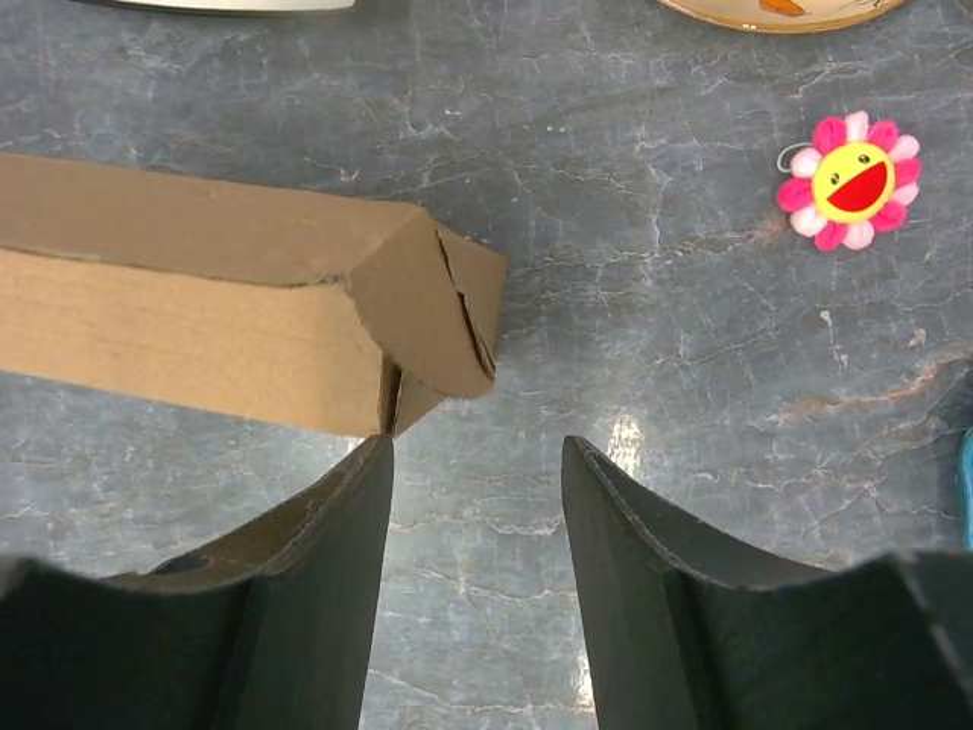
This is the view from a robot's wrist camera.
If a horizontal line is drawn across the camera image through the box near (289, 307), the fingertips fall below it.
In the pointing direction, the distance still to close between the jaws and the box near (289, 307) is 0.03 meters.
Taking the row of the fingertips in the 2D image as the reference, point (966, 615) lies below it.
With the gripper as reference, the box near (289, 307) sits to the left.
